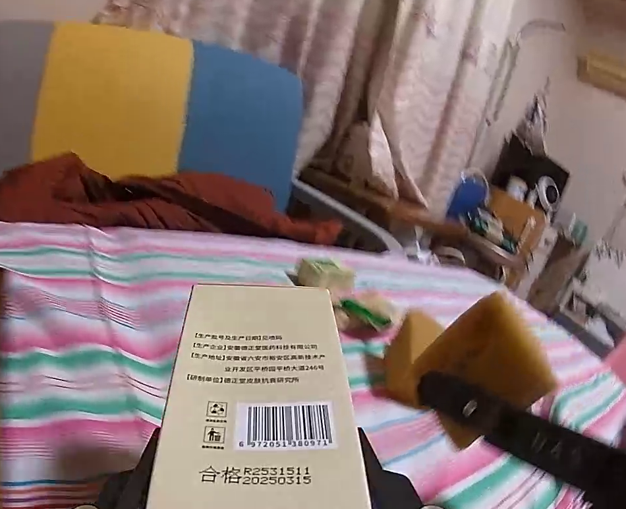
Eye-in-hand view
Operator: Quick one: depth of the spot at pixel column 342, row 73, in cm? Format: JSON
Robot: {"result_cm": 135.1}
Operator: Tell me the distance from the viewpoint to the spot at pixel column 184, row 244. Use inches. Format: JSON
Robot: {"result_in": 18.6}
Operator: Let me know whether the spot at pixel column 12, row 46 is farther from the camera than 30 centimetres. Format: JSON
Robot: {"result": true}
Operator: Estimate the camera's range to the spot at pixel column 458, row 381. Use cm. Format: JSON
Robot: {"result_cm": 19.6}
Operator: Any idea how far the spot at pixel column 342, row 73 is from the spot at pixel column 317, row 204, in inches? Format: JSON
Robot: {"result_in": 21.9}
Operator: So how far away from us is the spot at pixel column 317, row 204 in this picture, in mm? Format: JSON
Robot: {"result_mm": 1151}
